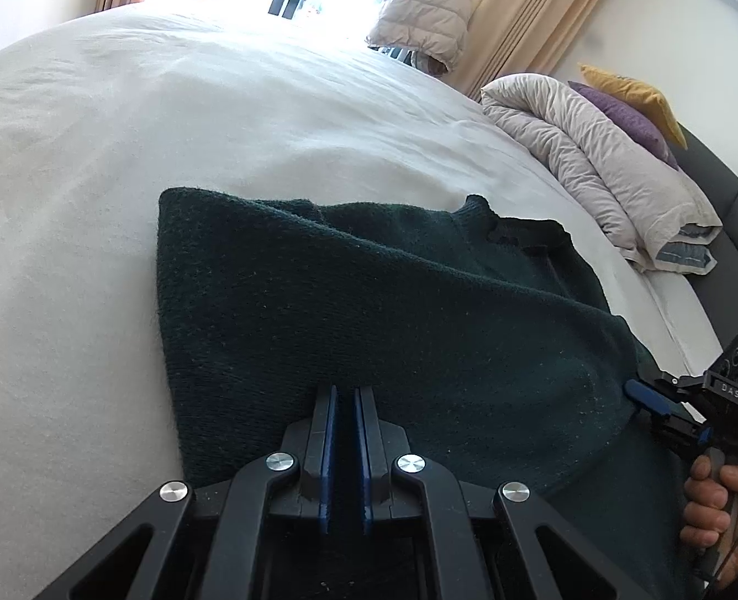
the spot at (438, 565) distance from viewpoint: 45 mm
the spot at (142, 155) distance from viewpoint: 153 mm
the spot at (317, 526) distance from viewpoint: 61 mm
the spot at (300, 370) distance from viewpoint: 117 mm
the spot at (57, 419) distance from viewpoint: 69 mm
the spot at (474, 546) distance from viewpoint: 49 mm
